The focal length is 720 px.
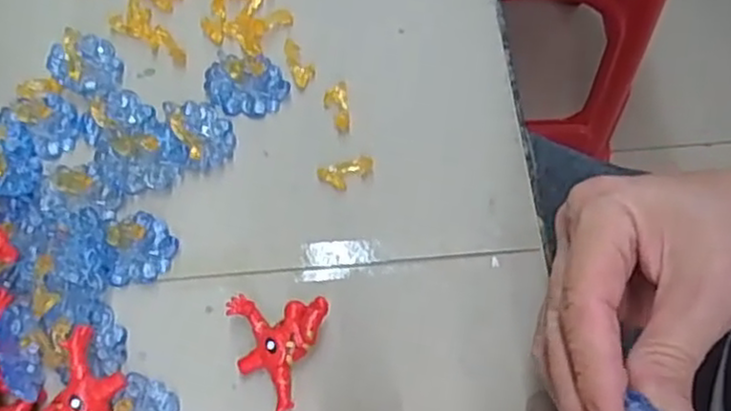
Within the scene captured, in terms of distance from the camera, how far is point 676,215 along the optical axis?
0.236 metres

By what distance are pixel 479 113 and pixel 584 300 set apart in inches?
5.11

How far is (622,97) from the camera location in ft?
2.941

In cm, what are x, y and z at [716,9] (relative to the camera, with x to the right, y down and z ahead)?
(54.8, -30.7, 113.0)

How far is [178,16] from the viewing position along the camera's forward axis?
348 millimetres

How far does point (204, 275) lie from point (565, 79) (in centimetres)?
102.7

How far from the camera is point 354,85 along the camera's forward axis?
0.334 meters

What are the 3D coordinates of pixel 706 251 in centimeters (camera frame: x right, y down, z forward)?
(10.8, 1.5, 23.0)

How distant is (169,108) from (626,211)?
20.2cm

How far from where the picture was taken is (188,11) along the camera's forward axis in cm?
34.9

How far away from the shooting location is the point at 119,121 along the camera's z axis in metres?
0.327

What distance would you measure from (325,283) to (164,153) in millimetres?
91

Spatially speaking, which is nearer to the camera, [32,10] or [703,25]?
[32,10]

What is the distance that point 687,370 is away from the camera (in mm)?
222

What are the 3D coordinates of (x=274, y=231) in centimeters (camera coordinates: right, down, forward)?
(-3.9, 1.1, 31.2)

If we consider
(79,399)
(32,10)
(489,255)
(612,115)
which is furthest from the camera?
(612,115)

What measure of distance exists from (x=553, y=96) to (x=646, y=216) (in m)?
1.048

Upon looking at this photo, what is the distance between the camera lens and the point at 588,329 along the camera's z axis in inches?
8.68

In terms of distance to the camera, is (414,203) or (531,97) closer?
(414,203)

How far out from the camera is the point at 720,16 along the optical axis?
1.135 meters

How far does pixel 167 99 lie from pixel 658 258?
0.222 metres

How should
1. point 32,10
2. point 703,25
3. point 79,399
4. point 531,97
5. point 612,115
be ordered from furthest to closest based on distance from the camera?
point 531,97 → point 703,25 → point 612,115 → point 32,10 → point 79,399

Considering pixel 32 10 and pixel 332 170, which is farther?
pixel 32 10
